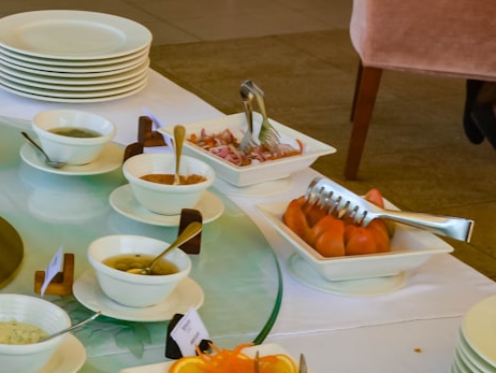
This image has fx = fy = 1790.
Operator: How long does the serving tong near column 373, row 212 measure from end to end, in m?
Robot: 0.236 metres, roughly.
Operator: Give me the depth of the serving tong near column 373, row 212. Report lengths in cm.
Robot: Somewhere near 246.8 centimetres.
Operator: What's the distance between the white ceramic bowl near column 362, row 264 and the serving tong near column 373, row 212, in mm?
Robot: Somewhere around 103 millimetres.
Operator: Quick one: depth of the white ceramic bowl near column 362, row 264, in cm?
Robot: The camera is 239.6 centimetres from the white ceramic bowl near column 362, row 264.
